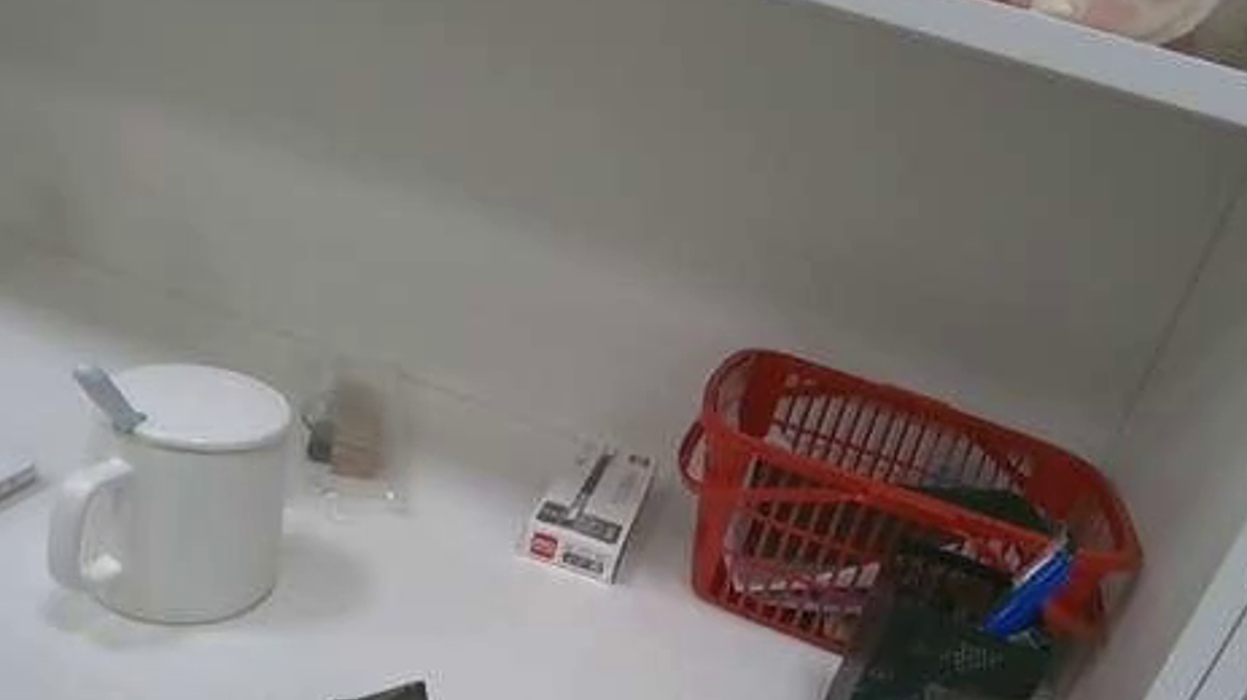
(1) Tell me how far it is between the mug and the red basket. In cm, please. No need to be exact. Write numbers in words.
Solution: Thirty-five centimetres.
(2) Width across the mug, please. In cm, please. No need to be exact. Write numbers in words.
Solution: Ten centimetres.
